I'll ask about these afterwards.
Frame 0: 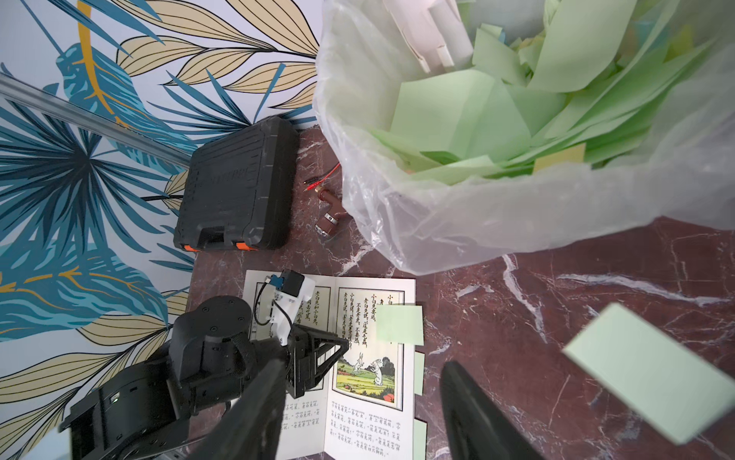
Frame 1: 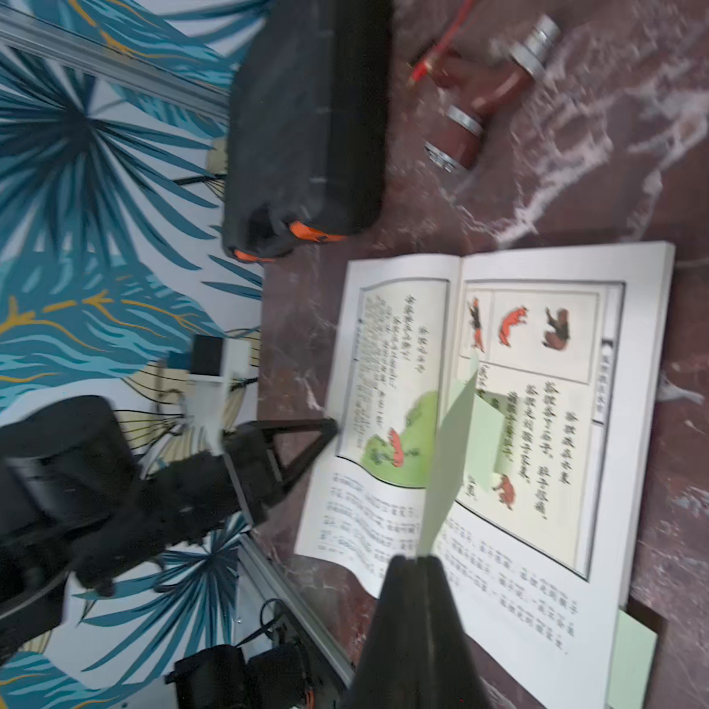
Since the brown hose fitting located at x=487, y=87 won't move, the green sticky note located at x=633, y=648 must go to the left in the image to meet it.
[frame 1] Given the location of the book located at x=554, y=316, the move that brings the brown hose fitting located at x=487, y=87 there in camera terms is 3.9 cm right, 15.3 cm down and 2.3 cm back.
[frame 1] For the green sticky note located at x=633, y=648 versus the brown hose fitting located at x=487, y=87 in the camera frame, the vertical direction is down.
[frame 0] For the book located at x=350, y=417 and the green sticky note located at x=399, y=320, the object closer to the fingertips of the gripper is the green sticky note.
